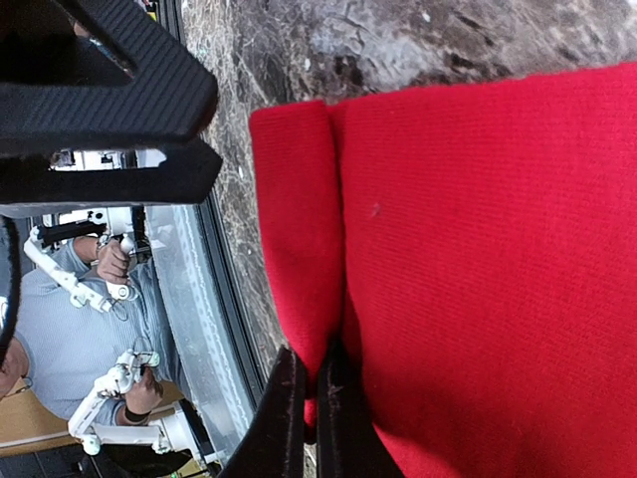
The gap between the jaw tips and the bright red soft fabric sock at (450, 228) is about 4.8 cm.
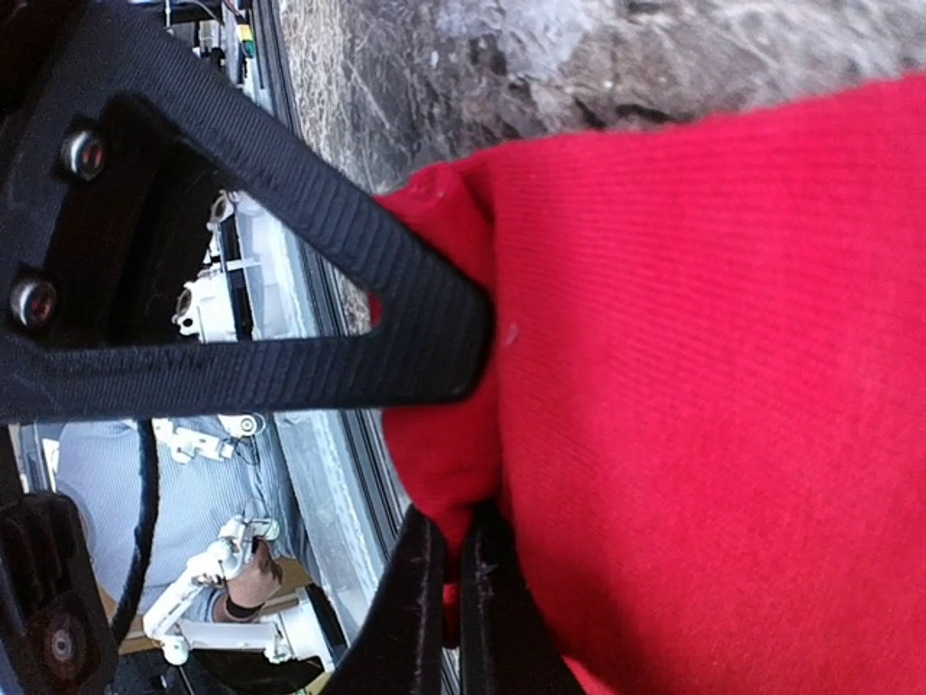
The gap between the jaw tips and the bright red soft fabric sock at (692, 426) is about 4.6 cm.
